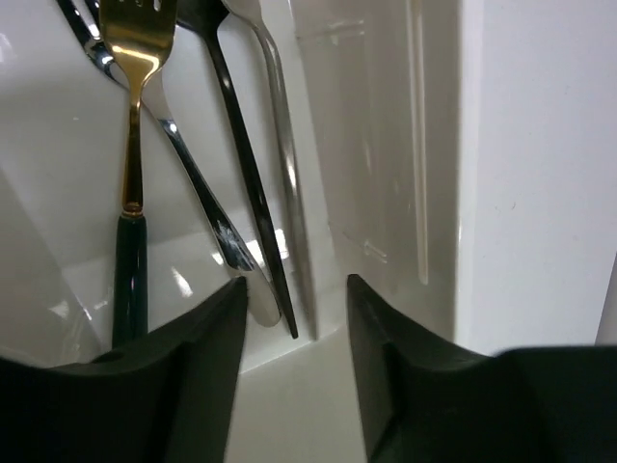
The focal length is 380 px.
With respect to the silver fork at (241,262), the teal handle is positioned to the left in the frame.
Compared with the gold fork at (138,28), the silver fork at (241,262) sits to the right in the photo.
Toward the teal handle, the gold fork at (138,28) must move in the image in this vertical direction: down.
